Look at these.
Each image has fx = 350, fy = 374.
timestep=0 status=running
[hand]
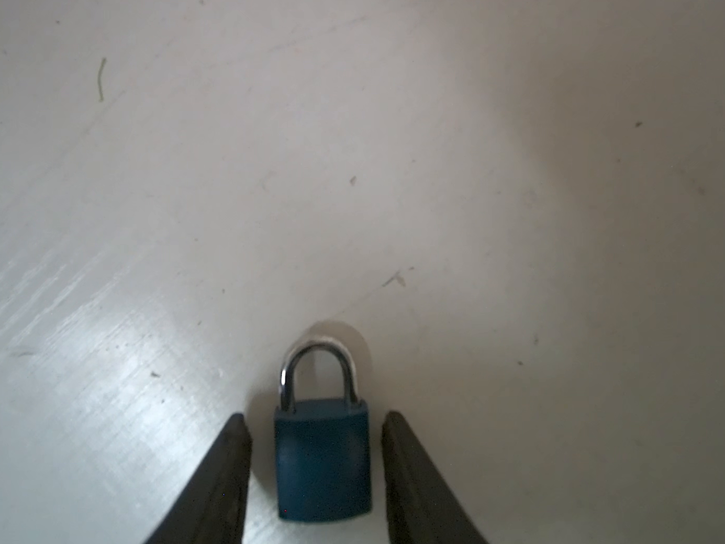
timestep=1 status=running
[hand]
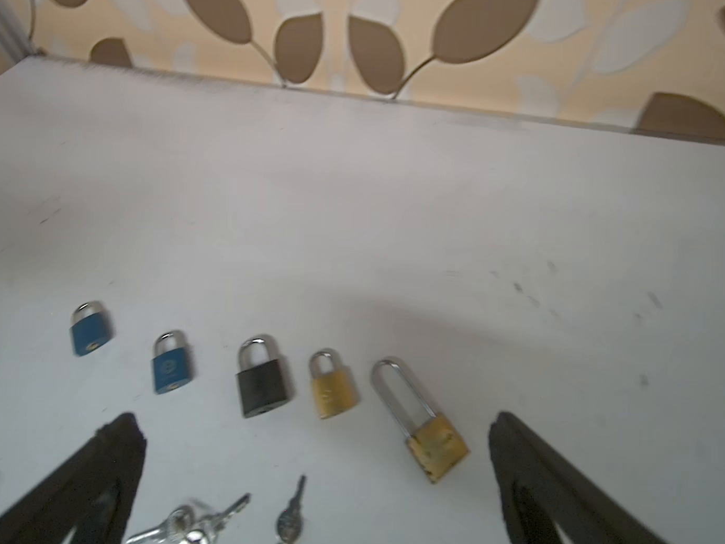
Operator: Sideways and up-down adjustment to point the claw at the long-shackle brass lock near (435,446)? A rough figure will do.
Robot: 3 inches to the right, then 5 inches down
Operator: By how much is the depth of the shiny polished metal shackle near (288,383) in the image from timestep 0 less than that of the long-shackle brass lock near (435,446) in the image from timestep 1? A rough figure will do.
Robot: 5 inches
